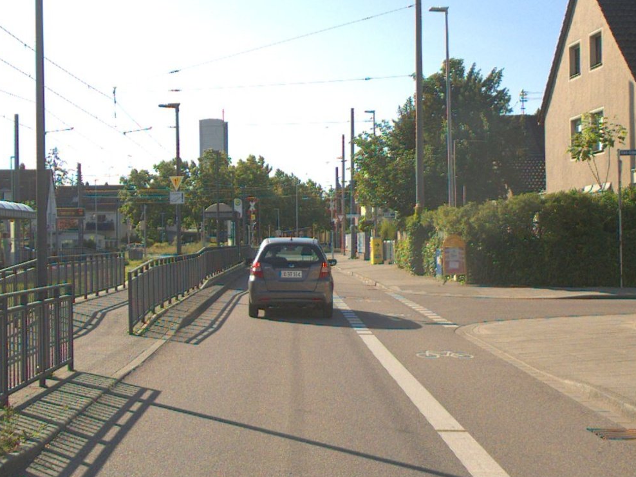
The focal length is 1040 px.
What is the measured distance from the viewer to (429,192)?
47.5m

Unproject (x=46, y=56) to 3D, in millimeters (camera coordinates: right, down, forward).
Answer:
(-2985, -1898, 11390)

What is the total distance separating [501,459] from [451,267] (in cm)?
2520

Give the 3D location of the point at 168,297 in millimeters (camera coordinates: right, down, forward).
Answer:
(-3068, 1150, 21282)

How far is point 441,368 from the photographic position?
498 inches

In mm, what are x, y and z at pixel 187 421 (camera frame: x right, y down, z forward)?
(-1105, 1470, 8756)

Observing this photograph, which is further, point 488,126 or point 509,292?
point 488,126

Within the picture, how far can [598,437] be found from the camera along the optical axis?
8286mm

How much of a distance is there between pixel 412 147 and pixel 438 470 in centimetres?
4293

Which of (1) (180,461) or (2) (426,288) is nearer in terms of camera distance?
(1) (180,461)

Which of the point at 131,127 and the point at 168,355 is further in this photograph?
the point at 131,127

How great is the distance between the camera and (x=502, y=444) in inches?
313

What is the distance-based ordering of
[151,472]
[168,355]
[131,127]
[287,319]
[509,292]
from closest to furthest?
[151,472] → [168,355] → [287,319] → [509,292] → [131,127]

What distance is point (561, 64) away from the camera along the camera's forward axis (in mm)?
39592

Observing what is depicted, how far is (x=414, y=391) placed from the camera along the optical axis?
35.4 ft

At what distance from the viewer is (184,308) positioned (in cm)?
2086

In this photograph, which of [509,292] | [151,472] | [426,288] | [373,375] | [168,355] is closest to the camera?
[151,472]

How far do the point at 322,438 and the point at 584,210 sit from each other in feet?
76.7

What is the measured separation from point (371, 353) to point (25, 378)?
18.8ft

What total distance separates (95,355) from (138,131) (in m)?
27.2

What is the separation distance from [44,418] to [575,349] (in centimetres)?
803

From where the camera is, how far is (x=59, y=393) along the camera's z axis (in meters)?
10.2

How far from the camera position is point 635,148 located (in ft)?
96.8
